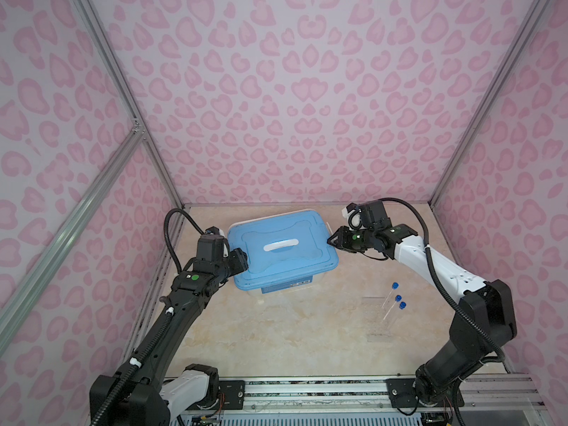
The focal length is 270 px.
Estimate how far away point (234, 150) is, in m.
1.053
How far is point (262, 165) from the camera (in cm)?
111.2
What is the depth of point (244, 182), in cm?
117.2
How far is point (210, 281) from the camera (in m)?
0.576
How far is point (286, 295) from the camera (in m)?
0.947
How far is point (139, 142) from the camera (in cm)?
90.8
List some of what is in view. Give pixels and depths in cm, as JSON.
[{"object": "clear test tube rack", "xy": [384, 332], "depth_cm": 85.8}, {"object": "diagonal aluminium frame bar", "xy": [100, 184], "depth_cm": 73.7}, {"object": "clear plastic pipette", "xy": [281, 305], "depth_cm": 92.3}]
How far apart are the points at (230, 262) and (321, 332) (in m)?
0.389
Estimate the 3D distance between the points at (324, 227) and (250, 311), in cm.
38.6
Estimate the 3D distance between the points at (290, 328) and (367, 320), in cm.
25.8
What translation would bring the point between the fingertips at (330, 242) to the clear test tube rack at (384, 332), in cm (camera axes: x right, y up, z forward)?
17.4, -29.1, -0.8
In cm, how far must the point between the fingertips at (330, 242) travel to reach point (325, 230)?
6.5
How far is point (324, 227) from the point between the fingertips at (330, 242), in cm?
7.6
